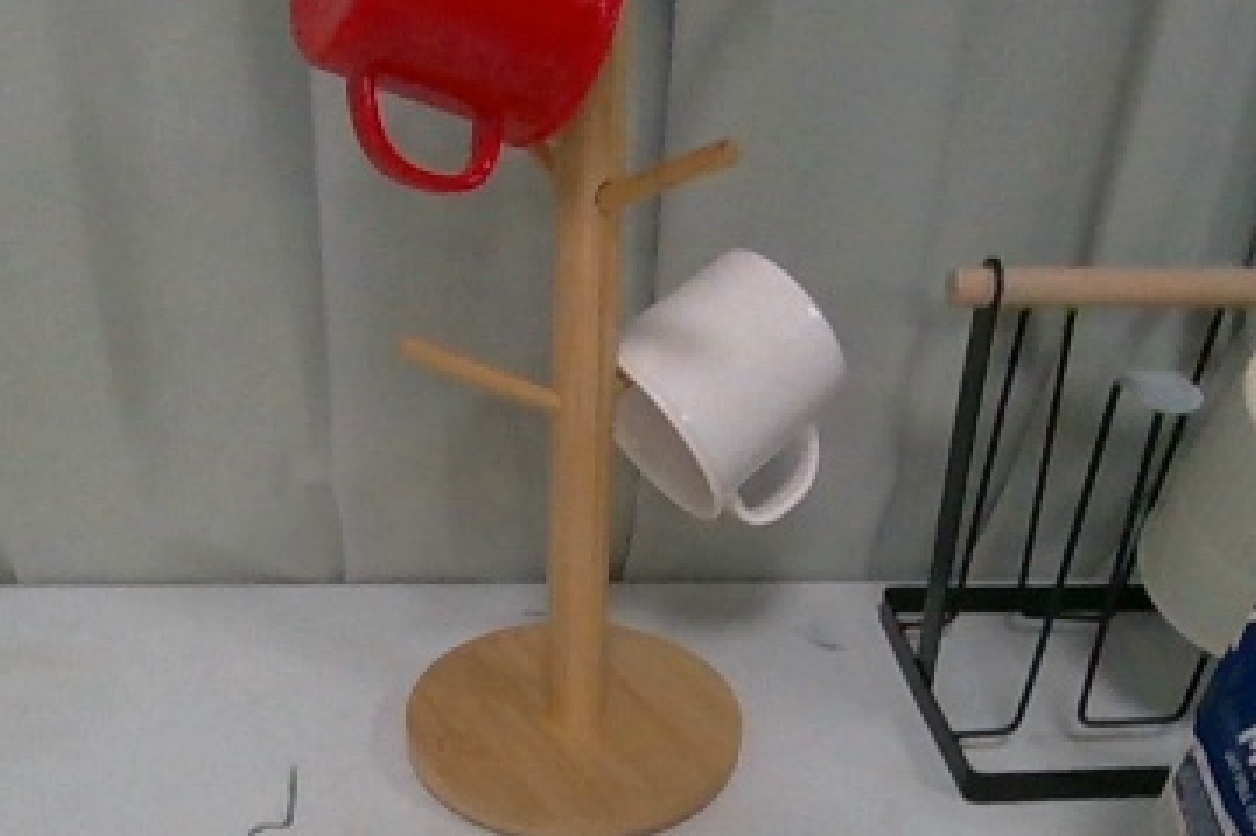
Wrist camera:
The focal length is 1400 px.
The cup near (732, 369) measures 8.0 cm across.
